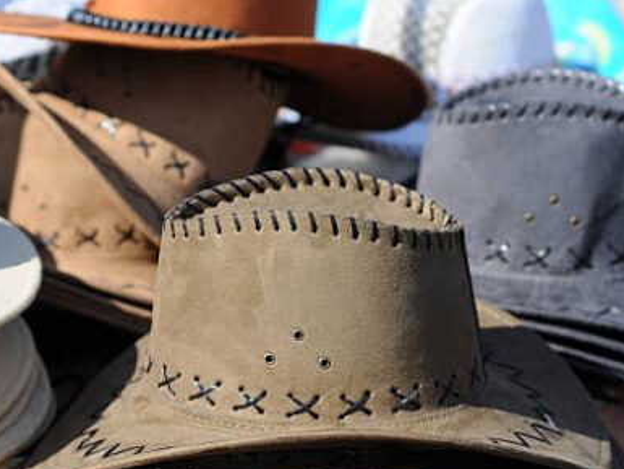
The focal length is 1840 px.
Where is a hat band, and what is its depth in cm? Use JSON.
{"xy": [153, 28], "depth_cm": 127.6}
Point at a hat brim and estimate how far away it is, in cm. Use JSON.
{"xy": [482, 429], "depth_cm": 101.2}
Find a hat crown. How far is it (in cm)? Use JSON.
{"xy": [312, 302], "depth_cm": 99.9}
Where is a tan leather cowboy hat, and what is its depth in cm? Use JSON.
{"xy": [318, 374], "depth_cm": 100.0}
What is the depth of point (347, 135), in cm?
149.1
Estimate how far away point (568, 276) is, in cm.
126.4
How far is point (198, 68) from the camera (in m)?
1.302
